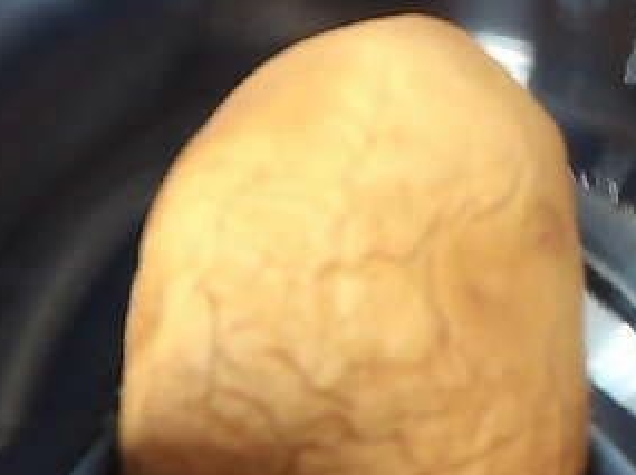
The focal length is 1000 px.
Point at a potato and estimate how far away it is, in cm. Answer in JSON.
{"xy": [353, 420], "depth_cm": 8.6}
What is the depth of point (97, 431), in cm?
10.7
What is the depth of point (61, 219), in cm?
19.9
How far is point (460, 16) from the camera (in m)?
0.176
